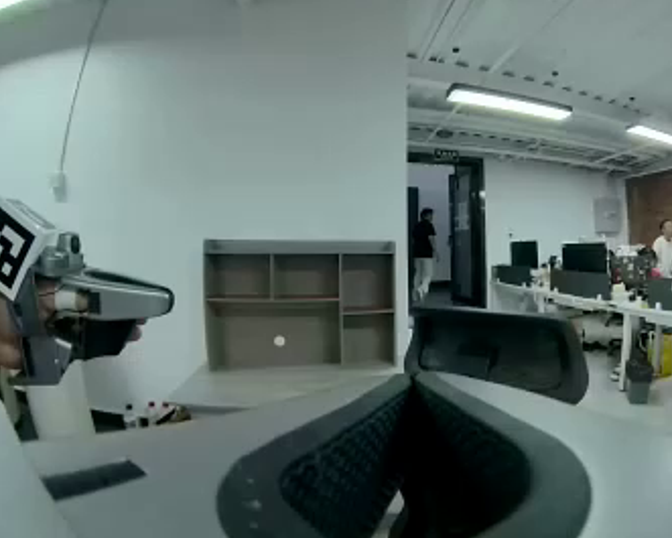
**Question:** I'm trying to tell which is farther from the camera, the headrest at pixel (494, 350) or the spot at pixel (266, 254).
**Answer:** the spot at pixel (266, 254)

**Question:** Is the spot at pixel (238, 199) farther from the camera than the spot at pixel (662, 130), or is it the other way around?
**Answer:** the spot at pixel (662, 130)

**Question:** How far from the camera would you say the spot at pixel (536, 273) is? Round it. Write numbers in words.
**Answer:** three hundred twenty-eight centimetres

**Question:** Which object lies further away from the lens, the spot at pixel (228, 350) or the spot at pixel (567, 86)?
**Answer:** the spot at pixel (567, 86)

